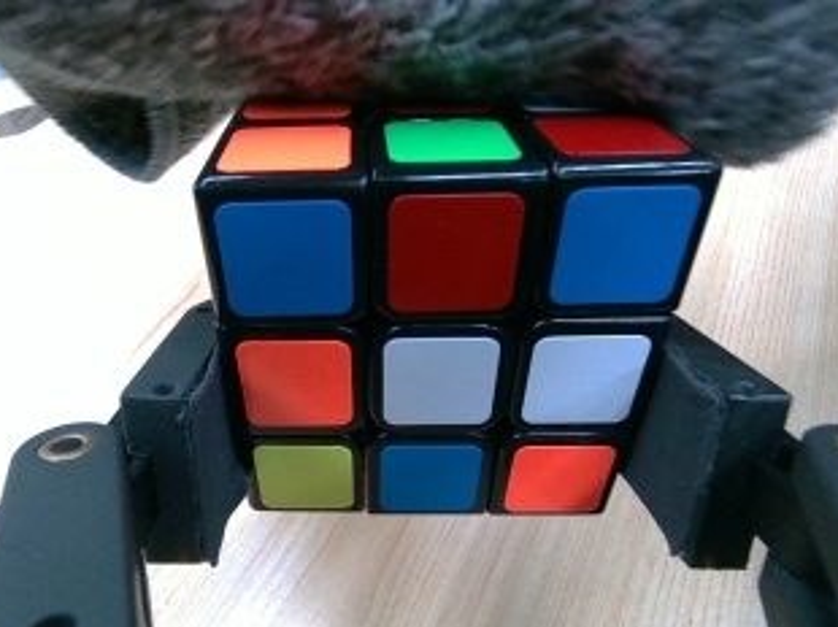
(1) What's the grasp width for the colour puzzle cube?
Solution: 0.060 m
